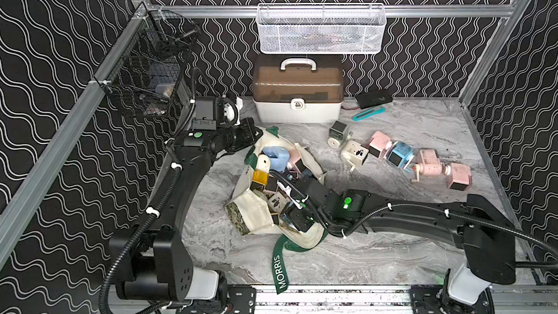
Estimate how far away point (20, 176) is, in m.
0.54
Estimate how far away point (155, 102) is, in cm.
80.9
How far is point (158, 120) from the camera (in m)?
1.05
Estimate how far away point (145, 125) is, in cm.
96.9
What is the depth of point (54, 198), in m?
0.62
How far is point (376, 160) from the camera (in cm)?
103.6
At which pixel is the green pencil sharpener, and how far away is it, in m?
(338, 132), 1.015 m
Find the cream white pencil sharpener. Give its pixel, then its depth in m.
(353, 153), 1.003 m
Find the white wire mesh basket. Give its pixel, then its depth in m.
(341, 28), 1.035 m
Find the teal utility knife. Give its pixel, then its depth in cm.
(365, 114), 117.0 cm
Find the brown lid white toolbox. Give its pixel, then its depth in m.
(296, 88), 1.086 m
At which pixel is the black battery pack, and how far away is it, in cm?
(369, 99), 120.1 cm
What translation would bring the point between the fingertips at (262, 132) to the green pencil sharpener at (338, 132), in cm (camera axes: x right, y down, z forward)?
23.6, -0.1, 18.1
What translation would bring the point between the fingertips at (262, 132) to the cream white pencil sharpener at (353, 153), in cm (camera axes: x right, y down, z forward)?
28.6, 7.3, 16.9
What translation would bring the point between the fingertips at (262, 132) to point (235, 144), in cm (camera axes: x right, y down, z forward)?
-4.6, 2.8, -11.6
